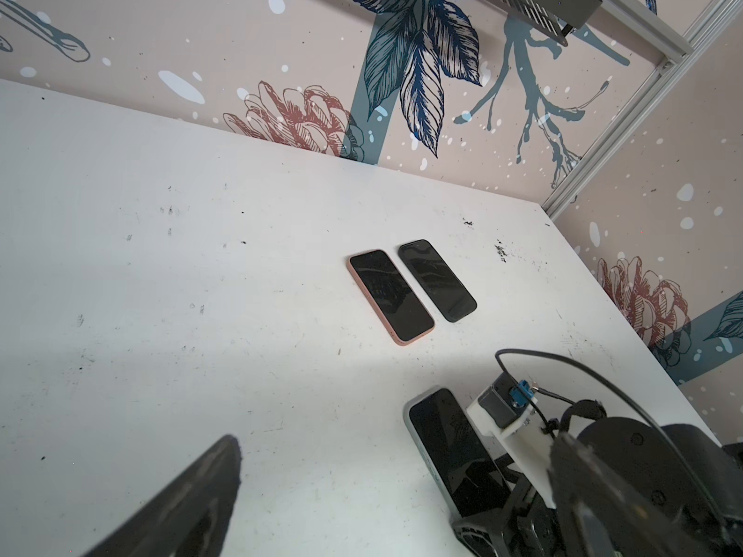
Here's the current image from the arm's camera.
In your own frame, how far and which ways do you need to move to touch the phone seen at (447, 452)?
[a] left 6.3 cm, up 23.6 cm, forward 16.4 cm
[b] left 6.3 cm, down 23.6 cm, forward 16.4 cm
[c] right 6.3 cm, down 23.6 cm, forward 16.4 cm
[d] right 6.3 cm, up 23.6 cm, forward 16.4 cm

[c]

